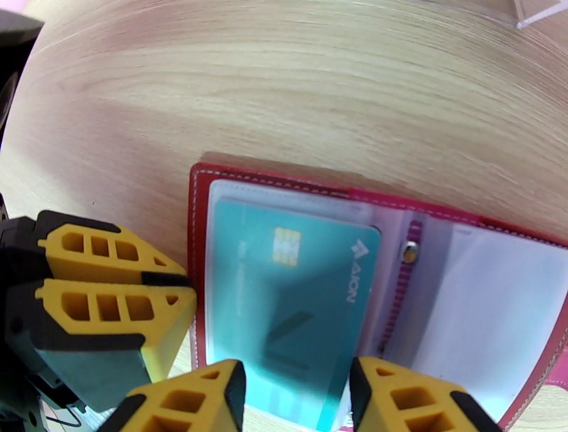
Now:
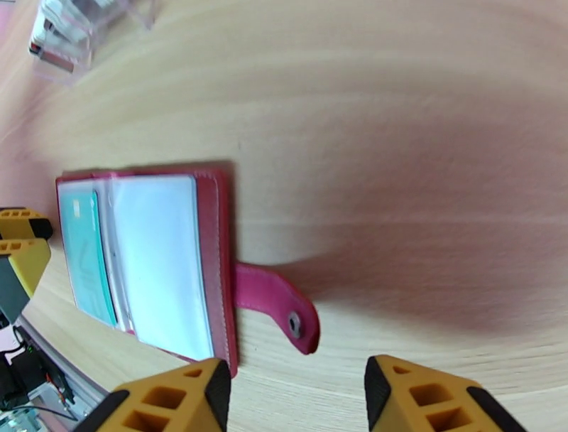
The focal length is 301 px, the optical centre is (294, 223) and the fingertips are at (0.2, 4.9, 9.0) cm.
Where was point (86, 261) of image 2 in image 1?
[291, 346]
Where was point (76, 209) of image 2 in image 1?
[283, 249]
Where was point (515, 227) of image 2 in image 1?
out of view
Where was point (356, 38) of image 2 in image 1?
out of view
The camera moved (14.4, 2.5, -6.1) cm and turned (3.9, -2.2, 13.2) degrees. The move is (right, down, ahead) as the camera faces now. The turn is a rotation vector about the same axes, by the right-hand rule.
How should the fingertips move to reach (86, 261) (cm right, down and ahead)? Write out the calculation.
In image 1: (291, 346)
Lens distortion: too large to triangulate
Depth by eye ≈ 15.5 cm
Right of the camera ≈ -13.3 cm
Down from the camera ≈ 2.4 cm
From the fingertips = (right, down, depth) - fingertips = (-13.3, 2.4, 15.5) - (0.2, 4.9, 9.0) = (-13.5, -2.5, 6.5) cm
Between the fingers? no
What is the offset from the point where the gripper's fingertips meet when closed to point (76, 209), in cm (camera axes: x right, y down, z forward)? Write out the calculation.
In image 1: (283, 249)
Lens distortion: too large to triangulate
Depth by eye ≈ 15.0 cm
Right of the camera ≈ -13.8 cm
Down from the camera ≈ -0.9 cm
From the fingertips = (right, down, depth) - fingertips = (-13.8, -0.9, 15.0) - (0.2, 4.9, 9.0) = (-14.0, -5.8, 6.0) cm
Between the fingers? no
